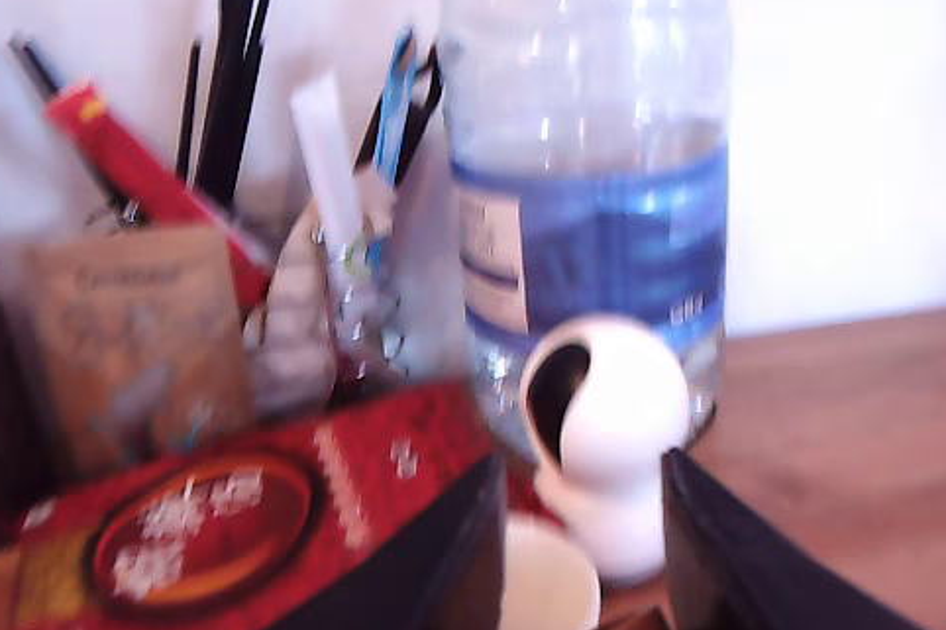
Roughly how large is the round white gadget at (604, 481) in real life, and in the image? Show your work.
Physical span ≈ 11.7 cm
Opposite edges: (604, 315), (604, 579)
Apparent span = 579 - 315 = 264 px
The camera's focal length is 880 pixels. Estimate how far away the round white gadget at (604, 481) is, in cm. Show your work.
Distance from the camera = focal length · physical span / apparent span = 880 · 11.7 / 264 = 39.0 cm
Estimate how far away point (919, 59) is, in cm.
57.0
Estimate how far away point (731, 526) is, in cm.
10.1
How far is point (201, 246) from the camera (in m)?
0.43
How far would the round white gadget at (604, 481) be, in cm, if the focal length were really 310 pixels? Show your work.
Distance from the camera = focal length · physical span / apparent span = 310 · 11.7 / 264 = 13.7 cm
